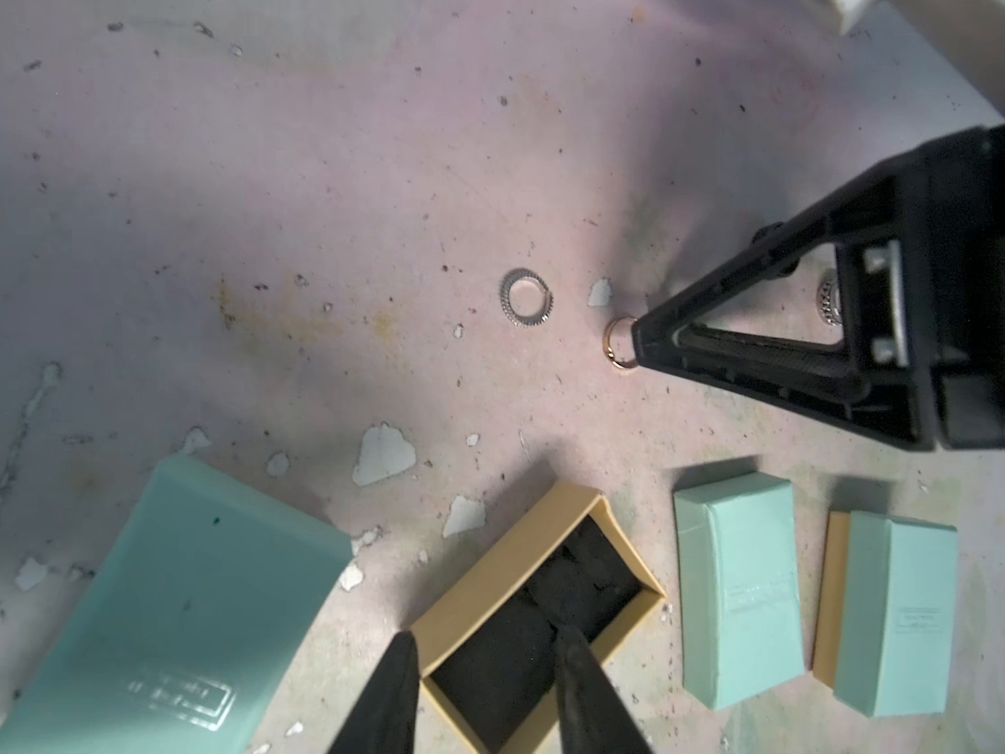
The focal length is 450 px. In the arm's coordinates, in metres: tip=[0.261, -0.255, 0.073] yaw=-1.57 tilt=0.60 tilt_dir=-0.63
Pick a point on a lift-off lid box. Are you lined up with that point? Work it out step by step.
Lift-off lid box: pixel (542, 596)
Spot straight below the gripper: (419, 543)
Gap right in the picture ≈ 0.036 m
Gap up in the picture ≈ -0.015 m
Picture right, in the arm's axes = (cos(yaw), sin(yaw)) = (cos(-1.57), sin(-1.57)) = (0.001, -1.000)
Picture up, in the arm's axes = (-sin(yaw), cos(yaw)) = (1.000, 0.001)
Move = gap right × picture right + gap up × picture up = 0.036 × (0.001, -1.000) + (-0.015) × (1.000, 0.001) = (-0.015, -0.036) m
Goal = tip + move = (0.261, -0.255) + (-0.015, -0.036) = (0.246, -0.291) m
Length of the move = √((-0.015)² + (-0.036)²) = 0.039 m
Lined up (within 0.02 m)? 0.039 ≥ 0.02, so no
